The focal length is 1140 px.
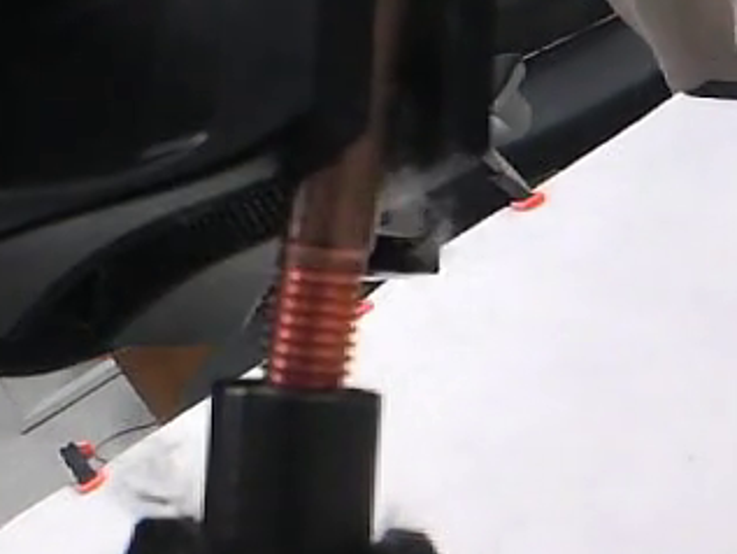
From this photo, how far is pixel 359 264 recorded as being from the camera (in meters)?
0.114

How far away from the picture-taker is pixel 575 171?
0.773m

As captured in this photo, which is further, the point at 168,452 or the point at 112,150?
the point at 168,452

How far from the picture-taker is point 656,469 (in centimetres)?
46.0

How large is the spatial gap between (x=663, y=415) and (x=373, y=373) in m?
0.192

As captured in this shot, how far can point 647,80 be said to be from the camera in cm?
177.7

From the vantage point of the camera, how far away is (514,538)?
459 mm

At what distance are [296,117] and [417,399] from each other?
493 millimetres

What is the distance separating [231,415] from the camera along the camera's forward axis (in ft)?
0.361

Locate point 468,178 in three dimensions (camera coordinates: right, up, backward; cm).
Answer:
(1.0, 1.0, -11.8)

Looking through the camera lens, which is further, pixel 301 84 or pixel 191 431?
pixel 191 431

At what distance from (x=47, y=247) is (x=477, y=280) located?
56.6 cm

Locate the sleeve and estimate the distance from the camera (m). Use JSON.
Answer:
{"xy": [291, 501], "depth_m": 0.107}

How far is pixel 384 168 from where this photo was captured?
4.45 inches

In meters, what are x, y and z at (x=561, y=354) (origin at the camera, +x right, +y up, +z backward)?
(0.094, -0.038, -0.569)

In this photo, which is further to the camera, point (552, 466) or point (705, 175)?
point (705, 175)

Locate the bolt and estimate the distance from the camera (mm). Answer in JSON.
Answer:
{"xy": [331, 217], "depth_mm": 112}

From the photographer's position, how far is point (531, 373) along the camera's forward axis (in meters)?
0.566
